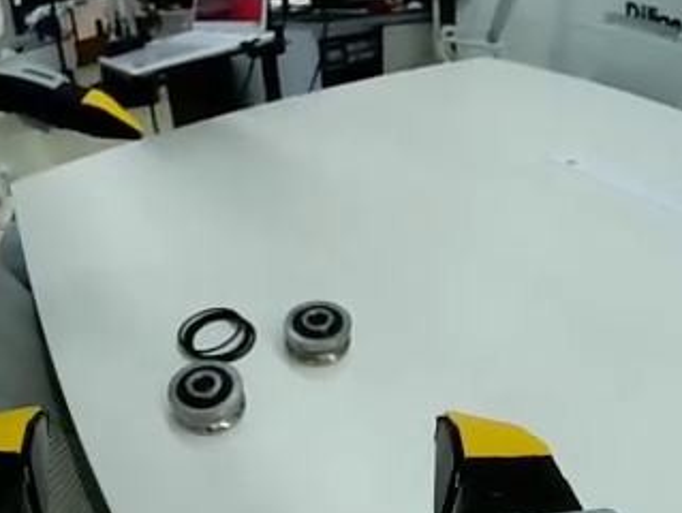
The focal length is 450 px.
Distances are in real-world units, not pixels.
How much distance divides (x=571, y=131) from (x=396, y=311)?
511 millimetres

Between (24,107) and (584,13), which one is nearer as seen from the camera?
(24,107)

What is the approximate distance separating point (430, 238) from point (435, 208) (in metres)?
0.06

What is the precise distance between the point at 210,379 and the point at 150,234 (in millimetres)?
211

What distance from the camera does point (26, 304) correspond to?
1.033 feet

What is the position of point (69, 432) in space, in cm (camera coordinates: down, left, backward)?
(11.9, 16.1, -23.2)

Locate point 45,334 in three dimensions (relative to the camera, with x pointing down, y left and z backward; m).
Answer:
(0.066, 0.212, -0.280)

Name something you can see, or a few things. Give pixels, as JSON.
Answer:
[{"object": "black rubber ring", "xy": [219, 334]}]

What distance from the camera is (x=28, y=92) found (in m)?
0.23

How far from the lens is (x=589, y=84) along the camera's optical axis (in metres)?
0.92

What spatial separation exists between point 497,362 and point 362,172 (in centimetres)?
29.0

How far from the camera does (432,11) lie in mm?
2230

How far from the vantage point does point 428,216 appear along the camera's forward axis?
425 millimetres

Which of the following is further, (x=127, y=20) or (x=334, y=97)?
(x=127, y=20)

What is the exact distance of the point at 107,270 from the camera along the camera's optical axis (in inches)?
13.64

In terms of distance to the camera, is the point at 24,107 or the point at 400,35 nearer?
the point at 24,107

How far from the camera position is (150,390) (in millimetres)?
251

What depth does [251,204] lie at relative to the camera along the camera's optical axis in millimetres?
443
